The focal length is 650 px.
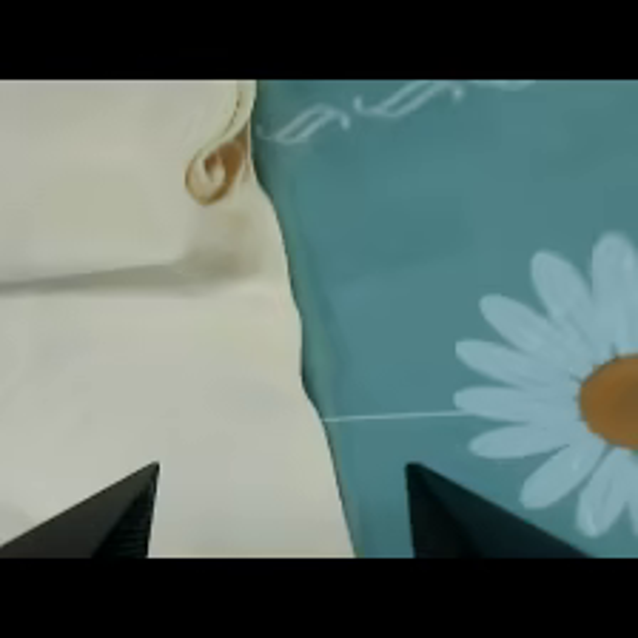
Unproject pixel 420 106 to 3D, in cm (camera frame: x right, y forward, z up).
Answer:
(4.5, 20.3, 7.7)

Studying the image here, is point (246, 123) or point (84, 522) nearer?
point (84, 522)

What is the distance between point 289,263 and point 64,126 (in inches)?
4.16

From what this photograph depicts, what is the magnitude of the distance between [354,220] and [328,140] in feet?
0.095

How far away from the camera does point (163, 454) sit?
33.5 cm

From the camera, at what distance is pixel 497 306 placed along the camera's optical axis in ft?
0.743

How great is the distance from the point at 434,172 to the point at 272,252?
0.225ft

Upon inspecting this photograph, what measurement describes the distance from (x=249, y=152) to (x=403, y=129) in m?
0.056

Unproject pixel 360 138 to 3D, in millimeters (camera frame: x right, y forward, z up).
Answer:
(27, 215, 71)

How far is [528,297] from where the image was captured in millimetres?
221

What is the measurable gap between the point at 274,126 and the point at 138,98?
0.055m

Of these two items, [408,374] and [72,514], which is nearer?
[72,514]

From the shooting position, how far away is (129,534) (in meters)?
0.167

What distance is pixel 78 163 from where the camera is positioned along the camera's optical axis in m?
0.266

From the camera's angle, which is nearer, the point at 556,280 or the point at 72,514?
the point at 72,514

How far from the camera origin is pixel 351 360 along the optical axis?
0.844ft

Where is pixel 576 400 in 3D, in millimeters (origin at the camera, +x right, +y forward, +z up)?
(106, 232, -16)

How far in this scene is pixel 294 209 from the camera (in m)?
0.239

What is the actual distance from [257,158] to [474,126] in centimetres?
7.5

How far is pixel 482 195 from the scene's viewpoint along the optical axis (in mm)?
210

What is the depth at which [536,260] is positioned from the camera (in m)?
0.214
